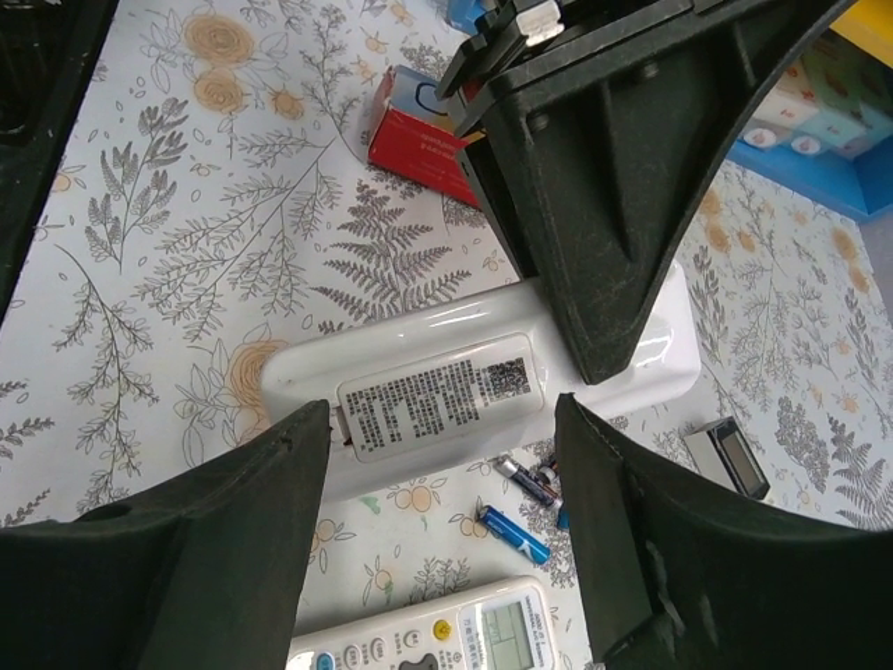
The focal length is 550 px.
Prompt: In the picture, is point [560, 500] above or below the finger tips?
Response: In the picture, point [560, 500] is below the finger tips.

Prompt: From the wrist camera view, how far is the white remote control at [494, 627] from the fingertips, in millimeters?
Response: Around 155 millimeters to the white remote control at [494, 627].

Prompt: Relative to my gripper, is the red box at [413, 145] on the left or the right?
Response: Easy: left.

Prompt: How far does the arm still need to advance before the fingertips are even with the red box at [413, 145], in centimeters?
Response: 21.7 centimeters forward.

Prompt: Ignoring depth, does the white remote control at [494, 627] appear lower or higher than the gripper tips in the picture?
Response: In the picture, the white remote control at [494, 627] appears lower than the gripper tips.

